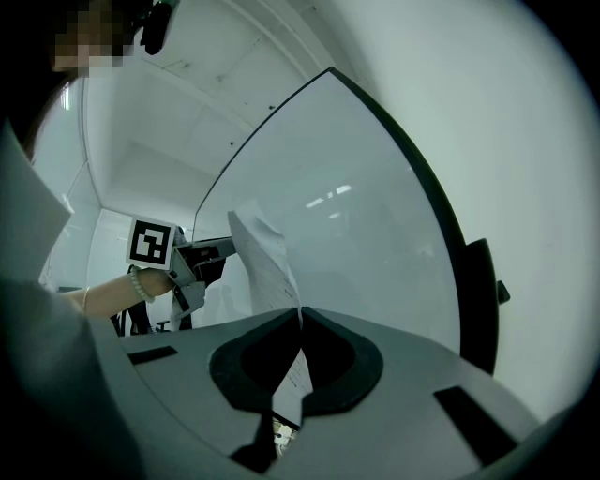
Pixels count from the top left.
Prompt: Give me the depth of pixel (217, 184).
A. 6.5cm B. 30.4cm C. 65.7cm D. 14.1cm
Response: C.

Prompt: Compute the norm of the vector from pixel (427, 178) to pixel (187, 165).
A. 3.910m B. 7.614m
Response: A.

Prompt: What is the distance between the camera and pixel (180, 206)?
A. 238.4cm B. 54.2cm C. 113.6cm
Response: A.

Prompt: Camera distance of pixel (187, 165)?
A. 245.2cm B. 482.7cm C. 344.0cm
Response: A.

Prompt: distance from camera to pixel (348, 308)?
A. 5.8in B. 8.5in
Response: A.

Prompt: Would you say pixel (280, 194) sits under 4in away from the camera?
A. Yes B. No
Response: B.

